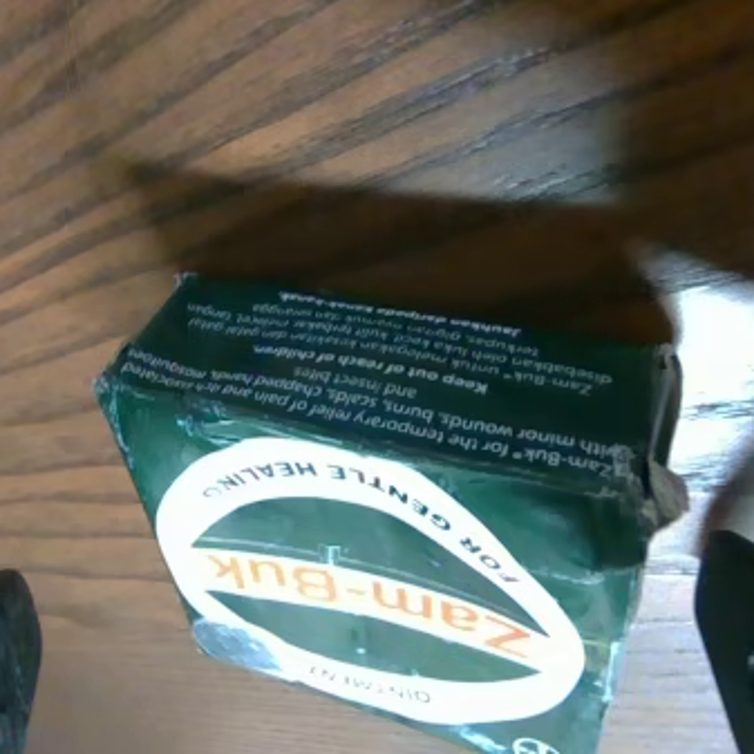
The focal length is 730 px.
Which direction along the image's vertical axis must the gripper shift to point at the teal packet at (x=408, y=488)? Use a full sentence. To point straight at the teal packet at (x=408, y=488), the robot's hand shifts in its camera picture up.
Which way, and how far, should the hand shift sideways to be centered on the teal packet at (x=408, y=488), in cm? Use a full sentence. Laterally, the teal packet at (x=408, y=488) lies away from the gripper tips by 0.7 cm to the right.
